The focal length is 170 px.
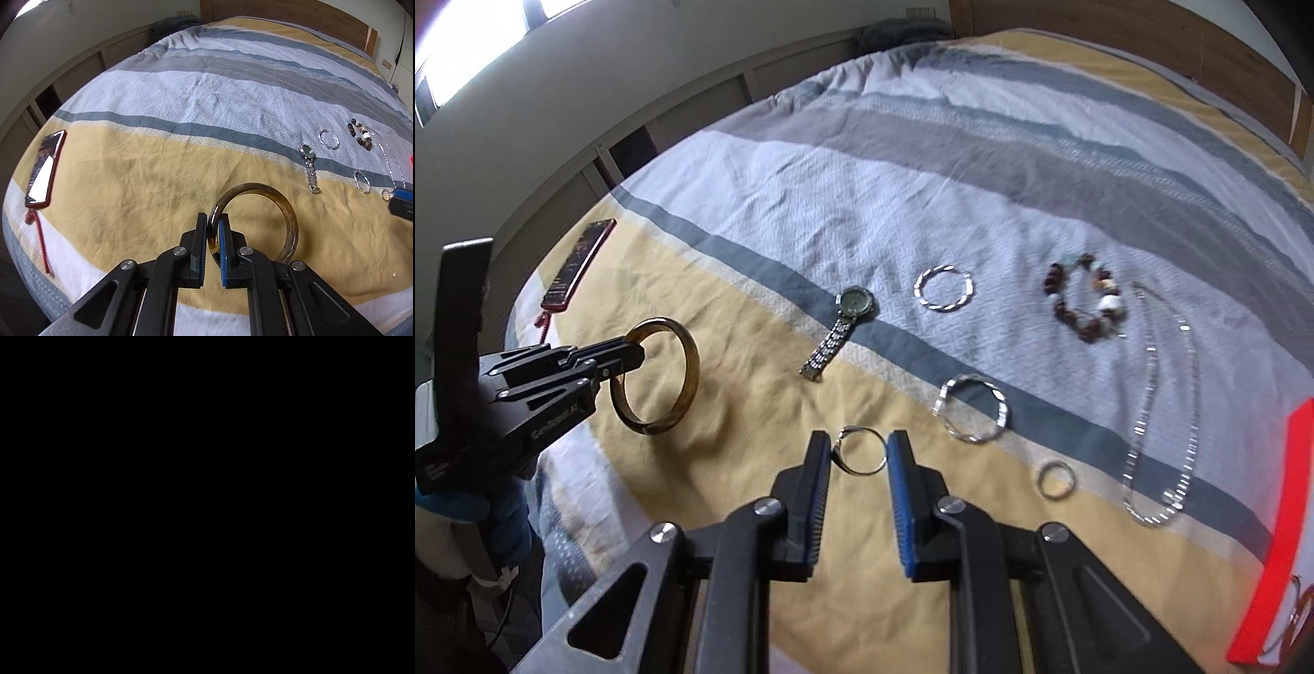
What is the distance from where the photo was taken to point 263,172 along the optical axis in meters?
0.174

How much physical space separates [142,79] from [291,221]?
38.2 centimetres

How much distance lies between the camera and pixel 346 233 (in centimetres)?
13.0

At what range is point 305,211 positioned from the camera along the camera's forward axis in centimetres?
15.0

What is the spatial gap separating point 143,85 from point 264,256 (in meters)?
0.353

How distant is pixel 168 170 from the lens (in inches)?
6.97

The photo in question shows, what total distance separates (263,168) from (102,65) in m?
1.348

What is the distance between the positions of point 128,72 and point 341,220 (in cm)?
51.8

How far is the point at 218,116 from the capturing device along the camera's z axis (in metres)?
0.231

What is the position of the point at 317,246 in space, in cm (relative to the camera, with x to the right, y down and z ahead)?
(10.9, 7.6, 12.8)

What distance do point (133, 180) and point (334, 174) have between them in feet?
0.810

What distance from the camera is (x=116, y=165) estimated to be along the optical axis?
7.14 inches

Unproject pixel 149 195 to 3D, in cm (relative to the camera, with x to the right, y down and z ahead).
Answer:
(-5.8, 2.7, 16.2)

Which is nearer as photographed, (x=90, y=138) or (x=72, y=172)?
(x=72, y=172)

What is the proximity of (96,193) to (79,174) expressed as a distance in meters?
0.051

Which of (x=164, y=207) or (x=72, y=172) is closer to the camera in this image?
(x=164, y=207)

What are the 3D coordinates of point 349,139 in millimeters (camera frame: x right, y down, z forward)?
(241, -51, 208)

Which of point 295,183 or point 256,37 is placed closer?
point 295,183

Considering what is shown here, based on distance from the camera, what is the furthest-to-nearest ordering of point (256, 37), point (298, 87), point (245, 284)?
point (256, 37) → point (298, 87) → point (245, 284)

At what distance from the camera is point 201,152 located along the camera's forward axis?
18.9cm

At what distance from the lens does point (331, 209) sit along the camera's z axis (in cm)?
14.9

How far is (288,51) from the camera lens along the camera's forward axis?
0.532 m

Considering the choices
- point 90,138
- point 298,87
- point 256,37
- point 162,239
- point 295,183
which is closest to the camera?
point 162,239
